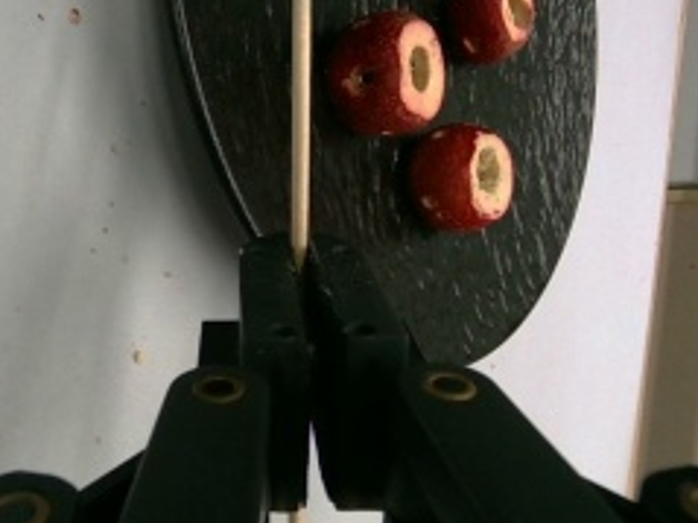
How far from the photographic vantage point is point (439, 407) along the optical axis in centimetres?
6.8

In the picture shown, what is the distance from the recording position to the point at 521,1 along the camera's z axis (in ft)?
0.667

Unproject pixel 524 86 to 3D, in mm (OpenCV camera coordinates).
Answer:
(61, -63, 240)

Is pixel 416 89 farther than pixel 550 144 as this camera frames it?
No

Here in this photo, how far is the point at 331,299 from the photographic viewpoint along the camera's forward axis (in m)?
0.084

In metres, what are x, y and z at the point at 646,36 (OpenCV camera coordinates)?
(0.168, -0.130, 0.394)

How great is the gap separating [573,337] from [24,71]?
0.931ft

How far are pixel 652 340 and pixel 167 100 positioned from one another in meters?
1.574

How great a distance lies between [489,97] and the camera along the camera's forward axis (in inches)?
8.87

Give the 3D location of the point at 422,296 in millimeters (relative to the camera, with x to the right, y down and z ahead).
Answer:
(19, 10, 183)

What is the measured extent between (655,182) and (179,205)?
14.16 inches

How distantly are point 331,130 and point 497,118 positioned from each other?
0.091 meters

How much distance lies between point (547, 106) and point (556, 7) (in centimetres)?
3.7

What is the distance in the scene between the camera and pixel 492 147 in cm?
18.5

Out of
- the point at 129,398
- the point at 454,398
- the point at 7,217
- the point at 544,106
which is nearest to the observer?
the point at 454,398

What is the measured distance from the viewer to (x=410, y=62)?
161mm

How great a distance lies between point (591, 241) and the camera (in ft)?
1.107

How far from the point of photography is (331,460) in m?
0.080

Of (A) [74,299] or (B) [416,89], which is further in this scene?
(B) [416,89]

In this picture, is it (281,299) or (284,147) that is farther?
(284,147)

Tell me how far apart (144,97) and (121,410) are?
65 mm

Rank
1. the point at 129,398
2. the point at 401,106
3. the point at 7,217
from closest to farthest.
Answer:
the point at 7,217 → the point at 129,398 → the point at 401,106

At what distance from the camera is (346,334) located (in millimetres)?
76
